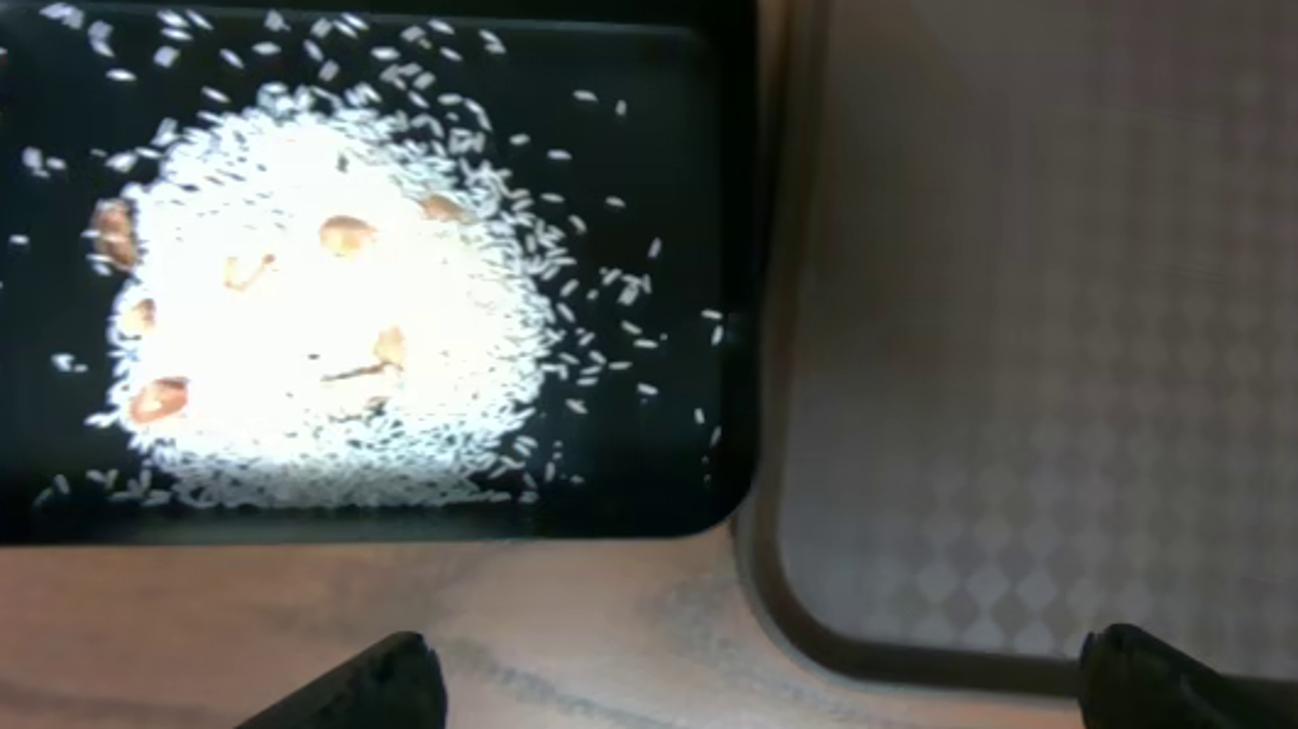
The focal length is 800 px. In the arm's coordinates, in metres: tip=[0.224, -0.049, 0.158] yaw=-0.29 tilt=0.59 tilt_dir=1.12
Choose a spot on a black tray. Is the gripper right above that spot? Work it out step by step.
Black tray: at (622, 23)
Where the gripper would land: (697, 558)
Gap right in the picture: about -0.030 m
Gap up in the picture: about 0.187 m
Picture right, in the arm's axes = (cos(yaw), sin(yaw)) = (cos(-0.29), sin(-0.29)) = (0.958, -0.286)
Picture up, in the arm's axes = (-sin(yaw), cos(yaw)) = (0.286, 0.958)
Move = gap right * picture right + gap up * picture up = -0.030 * (0.958, -0.286) + 0.187 * (0.286, 0.958) = (0.025, 0.188) m
New position = tip + move = (0.224, -0.049) + (0.025, 0.188) = (0.249, 0.139) m
Distance to move = sqrt(0.025^2 + 0.188^2) = 0.190 m
Lined up (within 0.02 m)? 0.190 >= 0.02, so no
